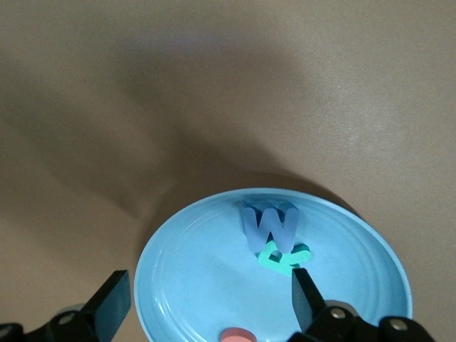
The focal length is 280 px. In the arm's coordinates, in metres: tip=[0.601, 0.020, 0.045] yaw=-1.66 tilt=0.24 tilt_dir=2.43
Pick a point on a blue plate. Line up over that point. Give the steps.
Blue plate: at (201, 284)
Spot straight below the gripper: (222, 234)
Error right in the image ≈ -0.018 m
Error up in the image ≈ -0.048 m
Image right, in the arm's axes = (cos(yaw), sin(yaw)) = (cos(-1.66), sin(-1.66)) = (-0.089, -0.996)
Image up, in the arm's axes = (-sin(yaw), cos(yaw)) = (0.996, -0.089)
Move = error right * image right + error up * image up = -0.018 * (-0.089, -0.996) + (-0.048) * (0.996, -0.089) = (-0.046, 0.022) m
Goal = tip + move = (0.601, 0.020) + (-0.046, 0.022) = (0.555, 0.042) m
Distance to move = sqrt((-0.046)^2 + 0.022^2) = 0.051 m
Lined up before moving (within 0.02 m)? 0.051 >= 0.02, so no
